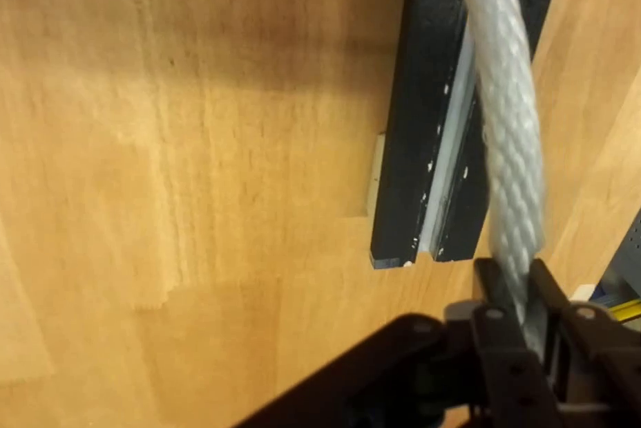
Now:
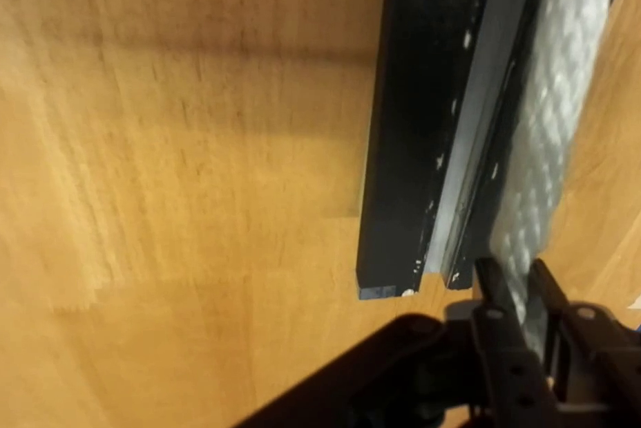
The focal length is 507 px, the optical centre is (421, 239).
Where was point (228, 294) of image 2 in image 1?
[264, 293]
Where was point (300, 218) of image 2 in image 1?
[321, 232]
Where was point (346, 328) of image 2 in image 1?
[350, 321]
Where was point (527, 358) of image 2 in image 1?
on the gripper
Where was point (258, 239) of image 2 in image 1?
[290, 248]
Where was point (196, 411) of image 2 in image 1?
[227, 399]
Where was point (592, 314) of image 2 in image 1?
on the gripper
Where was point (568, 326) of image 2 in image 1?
on the gripper
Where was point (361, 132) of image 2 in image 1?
[367, 168]
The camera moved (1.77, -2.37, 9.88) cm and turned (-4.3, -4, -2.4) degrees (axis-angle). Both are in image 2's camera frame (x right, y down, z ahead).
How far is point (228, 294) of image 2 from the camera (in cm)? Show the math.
Match in image 1: (264, 293)
Lens distortion: small
Corrected for the turn = (264, 293) rotated by (4.3, 4, 2.4) degrees = (301, 248)
Shift in x = 301 - 228 = 73 px
Pixels from centre = 301 - 421 = -120 px
Depth = (focal length * move right - pixels from centre * move ahead) / shift = (507 * 1.77 - (-120) * 9.88) / 73 = (897.39 - (-1185.6)) / 73 = 2082.99 / 73 = 28.5 cm
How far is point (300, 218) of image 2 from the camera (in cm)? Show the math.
Match in image 1: (321, 232)
Lens distortion: small
Corrected for the turn = (321, 232) rotated by (4.3, 4, 2.4) degrees = (358, 191)
Shift in x = 358 - 300 = 58 px
Pixels from centre = 358 - 421 = -63 px
Depth = (focal length * move right - pixels from centre * move ahead) / shift = (507 * 1.77 - (-63) * 9.88) / 58 = (897.39 - (-622.44)) / 58 = 1519.83 / 58 = 26.2 cm
